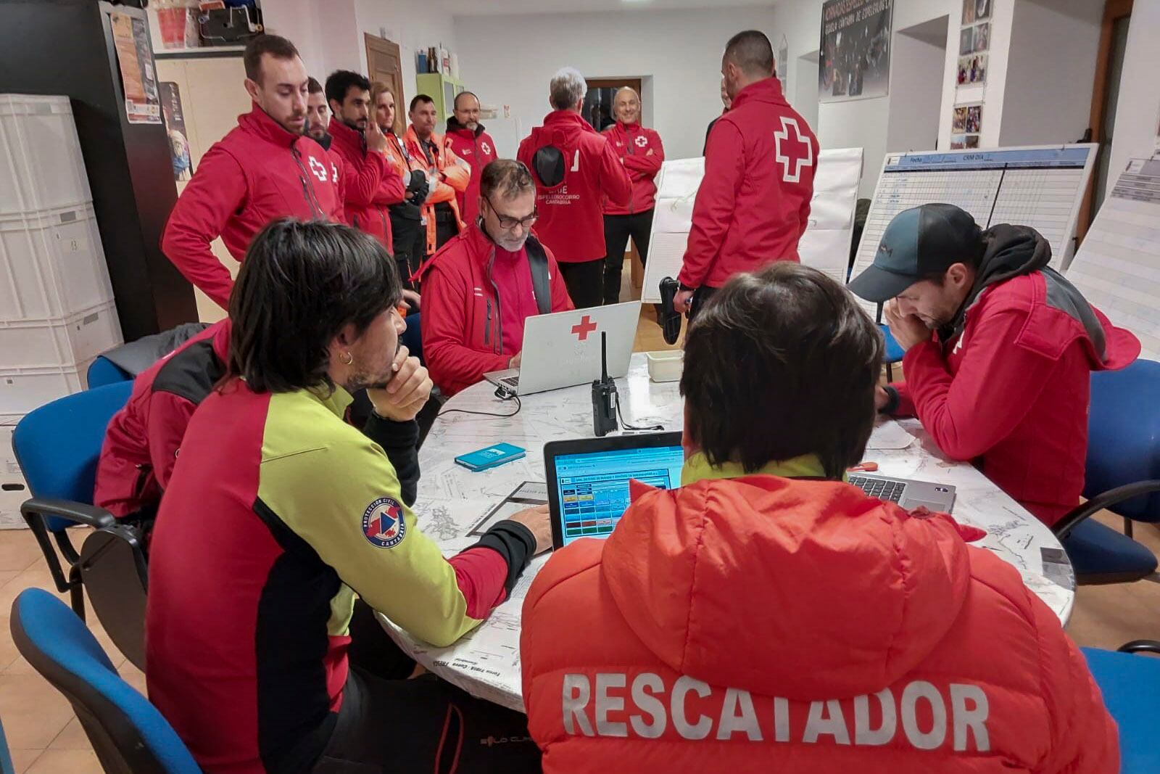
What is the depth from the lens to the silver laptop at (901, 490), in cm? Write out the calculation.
Opposite edges: (848, 481), (955, 497)
True size across the line of sight ≈ 20.4 cm
Size in the image = √((955 - 848)² + (497 - 481)²) = 108 px
Focal length ≈ 770 px
Distance = focal length · true size / size in the image = 770 · 20.4 / 108 = 145.4 cm
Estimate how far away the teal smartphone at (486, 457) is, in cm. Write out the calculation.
Opposite edges: (461, 466), (521, 447)
True size across the line of sight ≈ 13.9 cm
Size in the image = √((521 - 461)² + (466 - 447)²) = 63 px
Distance = focal length · true size / size in the image = 770 · 13.9 / 63 = 169.9 cm
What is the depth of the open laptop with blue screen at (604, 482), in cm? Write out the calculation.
Opposite edges: (546, 482), (679, 482)
True size across the line of sight ≈ 22.2 cm
Size in the image = 679 - 546 = 133 px
Distance = focal length · true size / size in the image = 770 · 22.2 / 133 = 128.5 cm
